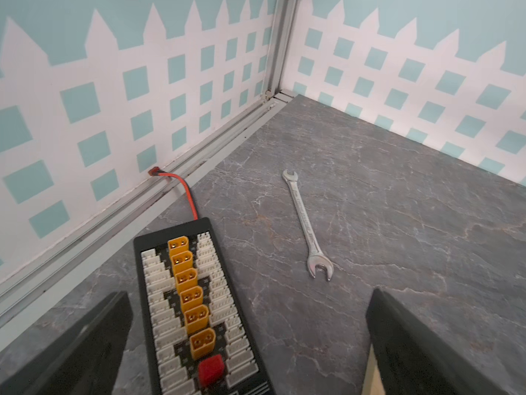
Move the jaws to point at the connector board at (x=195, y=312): how far each way?
A: left 35 millimetres; up 72 millimetres B: right 35 millimetres; down 72 millimetres C: right 35 millimetres; up 72 millimetres D: left 35 millimetres; down 72 millimetres
D

Where's the wrench relative to the claw, left or right?
A: left B: right
B

If the gripper moves 22 millimetres in the direction it points, is it still short of the connector board, or not?
A: Yes B: No
A

Checking: how far is the wrench from my camera right now?
A: 257 millimetres B: 514 millimetres
A

